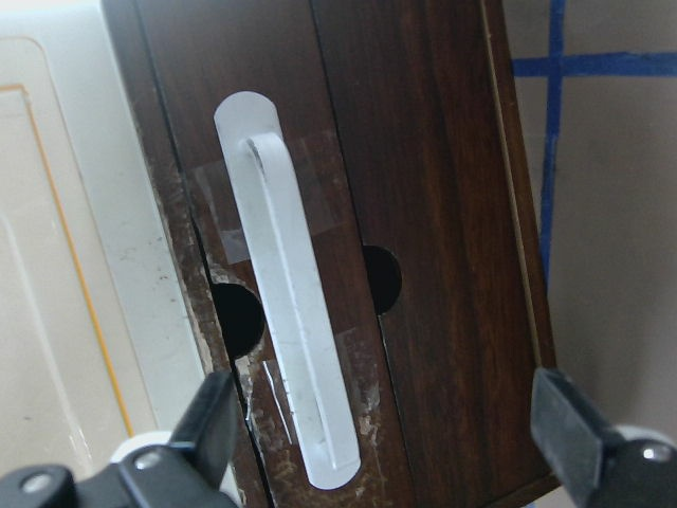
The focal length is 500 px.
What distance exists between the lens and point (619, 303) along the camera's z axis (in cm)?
26.0

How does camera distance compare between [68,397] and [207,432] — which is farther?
[68,397]

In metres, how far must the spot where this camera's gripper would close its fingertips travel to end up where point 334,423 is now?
0.079

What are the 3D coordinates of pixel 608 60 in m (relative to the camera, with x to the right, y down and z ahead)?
(0.121, -0.089, 0.229)

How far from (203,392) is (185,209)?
0.121 metres

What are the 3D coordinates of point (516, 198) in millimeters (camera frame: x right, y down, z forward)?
(100, -32, 292)

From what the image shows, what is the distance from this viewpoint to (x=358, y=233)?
0.847 ft

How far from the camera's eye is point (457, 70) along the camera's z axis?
0.890 feet

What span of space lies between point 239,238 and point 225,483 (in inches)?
4.81

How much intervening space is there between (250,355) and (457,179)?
14.6 cm

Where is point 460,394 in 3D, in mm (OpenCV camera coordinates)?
(67, 83, 291)

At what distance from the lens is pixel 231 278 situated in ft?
0.782

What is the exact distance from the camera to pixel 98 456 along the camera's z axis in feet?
0.756

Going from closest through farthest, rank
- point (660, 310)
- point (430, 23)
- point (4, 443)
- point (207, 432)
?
point (207, 432) → point (4, 443) → point (660, 310) → point (430, 23)

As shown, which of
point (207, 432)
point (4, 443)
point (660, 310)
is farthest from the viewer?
point (660, 310)

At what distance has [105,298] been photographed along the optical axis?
22.6 centimetres

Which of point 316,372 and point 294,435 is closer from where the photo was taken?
point 316,372

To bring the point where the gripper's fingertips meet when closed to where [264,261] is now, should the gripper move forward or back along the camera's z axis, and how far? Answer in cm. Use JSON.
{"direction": "forward", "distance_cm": 7.3}

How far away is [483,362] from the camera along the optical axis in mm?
294

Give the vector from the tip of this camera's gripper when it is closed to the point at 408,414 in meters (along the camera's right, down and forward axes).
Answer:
(0.023, 0.053, 0.120)

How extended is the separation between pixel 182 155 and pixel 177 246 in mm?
42

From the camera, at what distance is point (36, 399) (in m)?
0.221

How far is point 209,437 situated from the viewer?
11.5 cm

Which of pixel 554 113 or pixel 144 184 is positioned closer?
pixel 144 184

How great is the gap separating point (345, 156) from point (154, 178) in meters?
0.092

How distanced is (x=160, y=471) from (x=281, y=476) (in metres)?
0.177

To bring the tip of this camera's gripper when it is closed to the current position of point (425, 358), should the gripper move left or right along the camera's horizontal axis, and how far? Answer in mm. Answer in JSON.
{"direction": "right", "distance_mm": 33}
